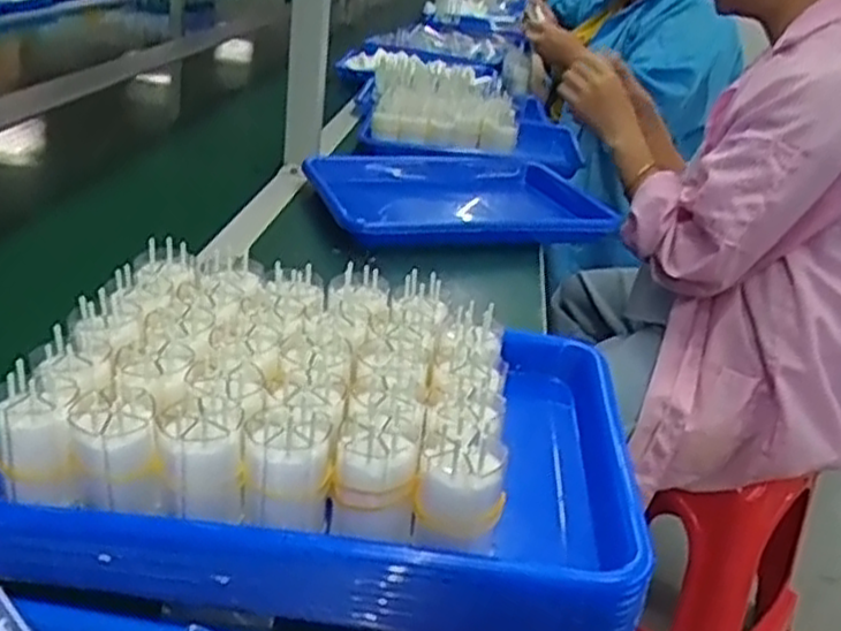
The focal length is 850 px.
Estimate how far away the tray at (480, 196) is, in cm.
105.4
